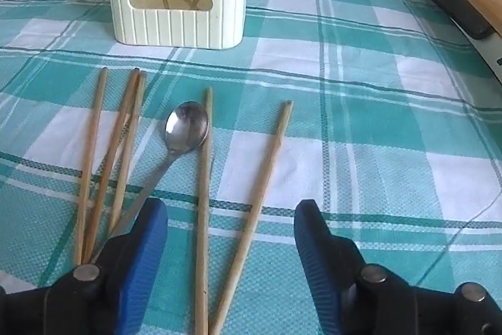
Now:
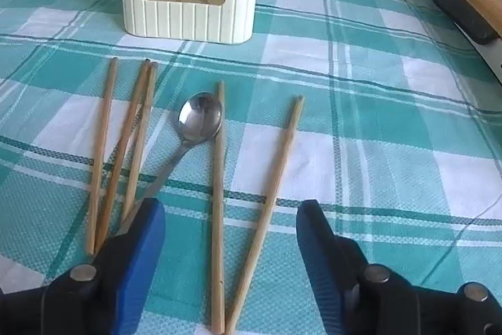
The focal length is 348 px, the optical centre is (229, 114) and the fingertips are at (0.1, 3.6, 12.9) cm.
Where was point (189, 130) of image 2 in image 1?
[175, 140]
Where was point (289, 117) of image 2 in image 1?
[277, 122]
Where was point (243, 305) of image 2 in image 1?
[227, 315]
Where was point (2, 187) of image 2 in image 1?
out of view
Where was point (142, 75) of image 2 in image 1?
[131, 85]
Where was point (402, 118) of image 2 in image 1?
[394, 119]
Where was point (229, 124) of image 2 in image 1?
[217, 132]
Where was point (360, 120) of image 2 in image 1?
[350, 123]
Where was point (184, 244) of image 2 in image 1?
[169, 254]
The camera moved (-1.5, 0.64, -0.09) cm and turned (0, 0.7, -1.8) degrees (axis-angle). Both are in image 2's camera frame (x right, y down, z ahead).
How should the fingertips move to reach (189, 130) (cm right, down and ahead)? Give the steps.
In image 1: (175, 140)
Lens distortion: small
Without the rotation = (175, 140) rotated by (0, -0.7, 1.8) degrees = (170, 138)
Parallax in x = 170 - 189 = -19 px
Pixels from centre = 170 - 229 = -59 px
Depth = (focal length * move right - pixels from centre * move ahead) / parallax = (348 * (-1.5) - (-59) * (-0.09)) / (-19) = (-522 - 5.31) / (-19) = -527.31 / (-19) = 27.8 cm
Right of the camera = (x - centre x) * depth / focal length = (189 - 229) * 27.8 / 348 = -3.2 cm
Down from the camera = (y - centre y) * depth / focal length = (130 - 114) * 27.8 / 348 = 1.3 cm
From the fingertips = (right, down, depth) - fingertips = (-3.2, 1.3, 27.8) - (0.1, 3.6, 12.9) = (-3.3, -2.3, 14.9) cm
Between the fingers? no
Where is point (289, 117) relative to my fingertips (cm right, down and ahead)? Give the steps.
In image 1: (277, 122)
Lens distortion: small
Without the rotation = (277, 122) rotated by (0, -0.7, 1.8) degrees = (272, 123)
Parallax in x = 272 - 289 = -17 px
Pixels from centre = 272 - 229 = 43 px
Depth = (focal length * move right - pixels from centre * move ahead) / parallax = (348 * (-1.5) - 43 * (-0.09)) / (-17) = (-522 - (-3.87)) / (-17) = -518.13 / (-17) = 30.5 cm
Right of the camera = (x - centre x) * depth / focal length = (289 - 229) * 30.5 / 348 = 5.3 cm
Down from the camera = (y - centre y) * depth / focal length = (117 - 114) * 30.5 / 348 = 0.3 cm
From the fingertips = (right, down, depth) - fingertips = (5.3, 0.3, 30.5) - (0.1, 3.6, 12.9) = (5.2, -3.3, 17.6) cm
Between the fingers? no
